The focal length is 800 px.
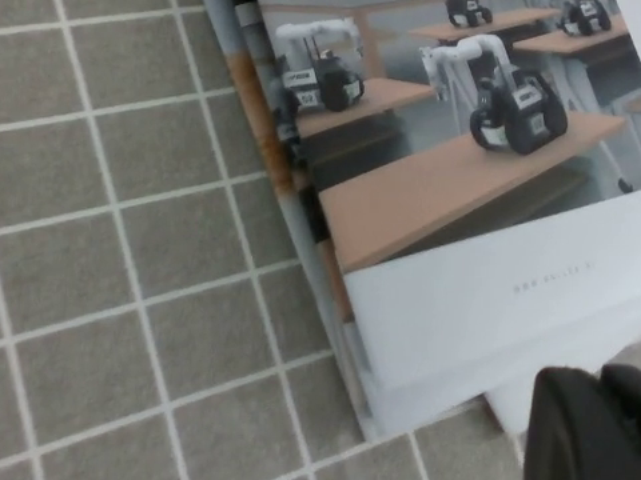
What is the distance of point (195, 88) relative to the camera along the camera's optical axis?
335 millimetres

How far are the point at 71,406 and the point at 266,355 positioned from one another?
0.249ft

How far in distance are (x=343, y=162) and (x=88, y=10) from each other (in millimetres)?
122

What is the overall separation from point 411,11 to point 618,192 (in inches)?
4.82

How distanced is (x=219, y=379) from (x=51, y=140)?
0.112 m

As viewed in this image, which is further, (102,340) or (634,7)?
(634,7)

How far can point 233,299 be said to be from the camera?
31.6 cm

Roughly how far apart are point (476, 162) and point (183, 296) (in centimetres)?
13.1

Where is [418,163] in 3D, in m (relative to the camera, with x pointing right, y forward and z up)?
(0.039, 0.324, 0.031)

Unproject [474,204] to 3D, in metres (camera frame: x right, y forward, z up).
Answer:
(0.062, 0.329, 0.014)

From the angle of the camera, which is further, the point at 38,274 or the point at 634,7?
the point at 634,7

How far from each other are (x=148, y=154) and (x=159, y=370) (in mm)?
86

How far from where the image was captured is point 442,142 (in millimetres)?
331

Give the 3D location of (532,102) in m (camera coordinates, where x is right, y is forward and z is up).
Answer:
(0.092, 0.357, 0.060)

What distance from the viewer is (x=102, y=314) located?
11.56 inches

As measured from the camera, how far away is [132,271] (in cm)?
30.3

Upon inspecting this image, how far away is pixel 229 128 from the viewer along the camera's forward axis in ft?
1.104

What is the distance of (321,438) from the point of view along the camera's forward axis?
12.40 inches

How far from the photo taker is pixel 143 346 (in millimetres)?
297

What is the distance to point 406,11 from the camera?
1.120 feet
